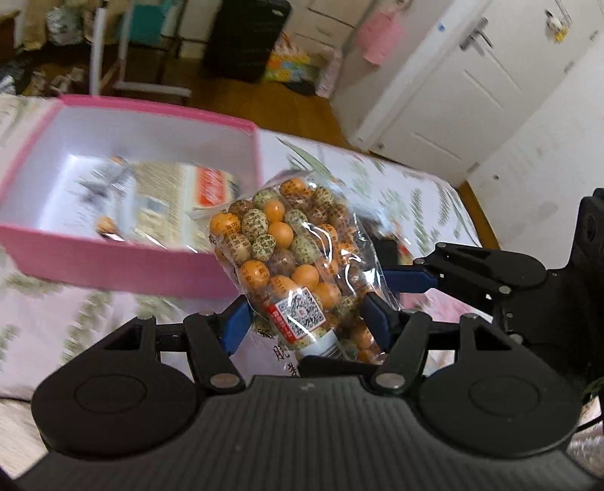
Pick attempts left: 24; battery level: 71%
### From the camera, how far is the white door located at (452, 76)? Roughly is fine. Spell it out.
Forty-four inches.

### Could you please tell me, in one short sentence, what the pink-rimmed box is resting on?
The box is resting on a surface covered with a leaf-patterned cloth.

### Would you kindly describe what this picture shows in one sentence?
A black robotic gripper holds a clear bag of round orange and speckled brown snacks in front of an open box on a covered surface, with a door in the background.

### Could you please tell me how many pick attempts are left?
24 pick attempts

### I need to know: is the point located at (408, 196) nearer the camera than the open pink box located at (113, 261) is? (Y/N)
N.

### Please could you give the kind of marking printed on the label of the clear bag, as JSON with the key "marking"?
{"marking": "QR code"}

